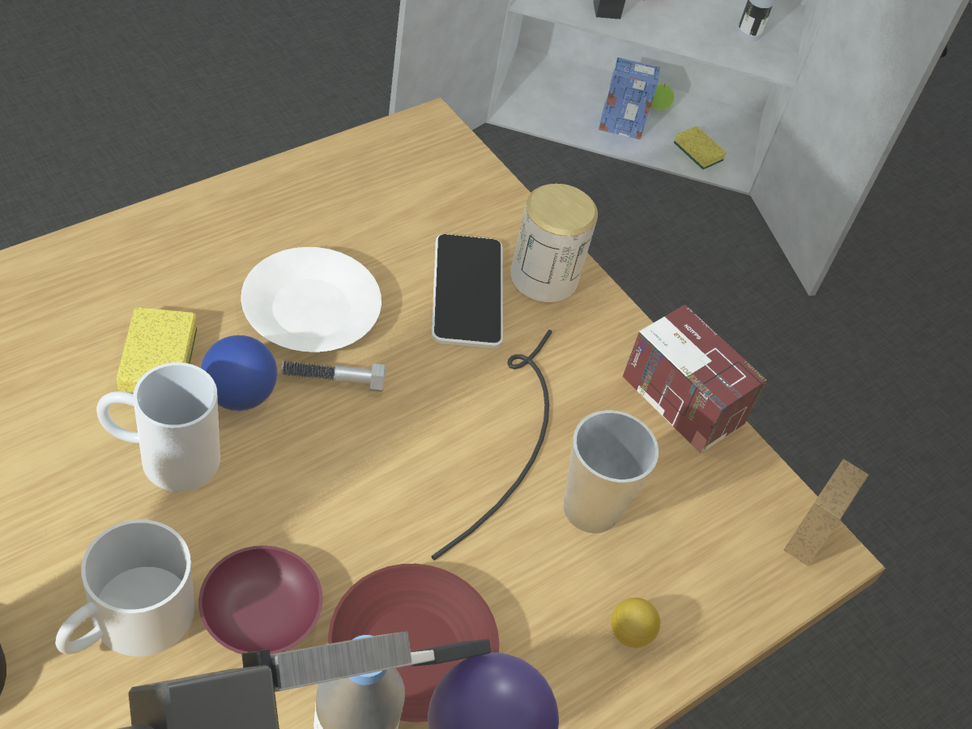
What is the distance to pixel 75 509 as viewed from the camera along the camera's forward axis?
108.5 cm

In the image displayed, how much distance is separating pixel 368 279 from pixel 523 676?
0.72 meters

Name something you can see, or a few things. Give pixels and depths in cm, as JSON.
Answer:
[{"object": "bottle", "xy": [360, 701], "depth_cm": 83.9}, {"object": "mug", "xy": [168, 445], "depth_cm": 105.4}]

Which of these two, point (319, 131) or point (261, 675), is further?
point (319, 131)

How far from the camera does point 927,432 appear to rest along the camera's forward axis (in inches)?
92.23

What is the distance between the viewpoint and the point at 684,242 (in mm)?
2570

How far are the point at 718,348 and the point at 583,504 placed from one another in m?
0.22

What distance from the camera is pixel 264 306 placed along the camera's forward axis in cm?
124.7

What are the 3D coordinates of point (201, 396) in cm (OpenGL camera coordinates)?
(-25.4, -2.9, -110.3)

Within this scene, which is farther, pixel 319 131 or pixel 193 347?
pixel 319 131

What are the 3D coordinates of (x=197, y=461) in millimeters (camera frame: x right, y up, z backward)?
(-253, -85, -1084)

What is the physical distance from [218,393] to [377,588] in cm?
23.6

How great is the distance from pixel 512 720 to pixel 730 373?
2.149ft

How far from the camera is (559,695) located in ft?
3.42

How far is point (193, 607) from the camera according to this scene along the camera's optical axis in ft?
3.38

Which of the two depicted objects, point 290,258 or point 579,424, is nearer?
point 579,424

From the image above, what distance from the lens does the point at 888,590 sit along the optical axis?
2.11 m

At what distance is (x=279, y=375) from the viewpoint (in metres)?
1.21
